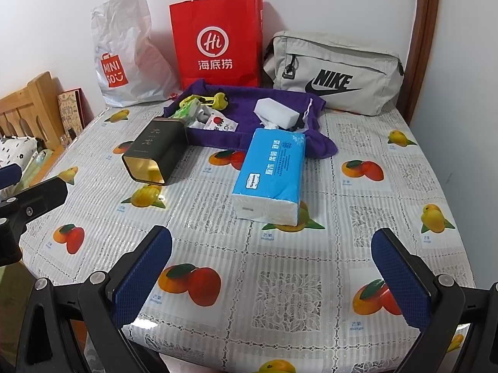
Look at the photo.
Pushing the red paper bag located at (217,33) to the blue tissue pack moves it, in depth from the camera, closer
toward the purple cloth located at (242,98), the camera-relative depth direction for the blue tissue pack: farther
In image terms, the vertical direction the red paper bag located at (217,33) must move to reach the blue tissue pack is down.
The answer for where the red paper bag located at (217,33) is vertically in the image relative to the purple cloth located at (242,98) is up.
